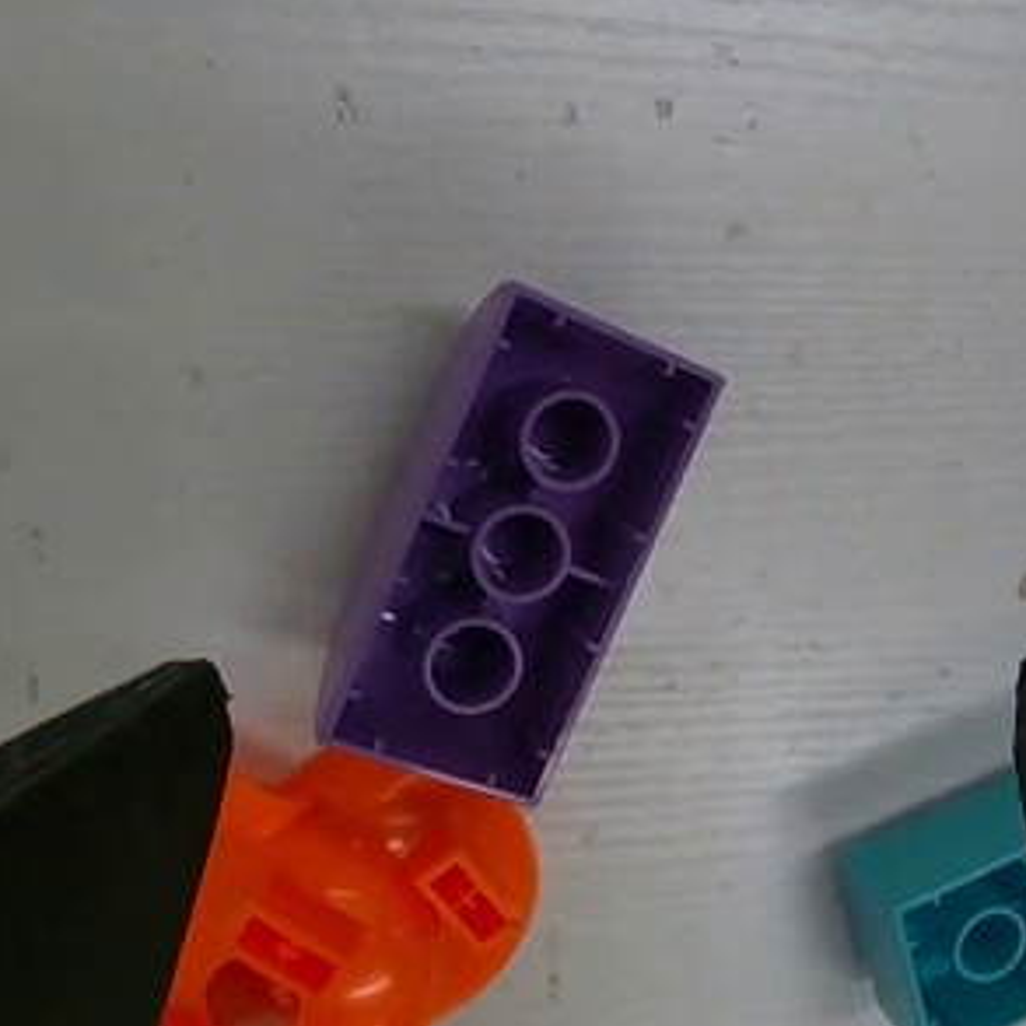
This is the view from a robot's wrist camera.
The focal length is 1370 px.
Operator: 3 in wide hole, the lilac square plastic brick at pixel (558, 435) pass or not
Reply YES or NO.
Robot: YES
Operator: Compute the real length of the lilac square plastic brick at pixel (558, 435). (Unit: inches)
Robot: Best guess, 2.4 in.
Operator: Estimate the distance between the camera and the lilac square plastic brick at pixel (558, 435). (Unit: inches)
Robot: I'd estimate 7.0 in.
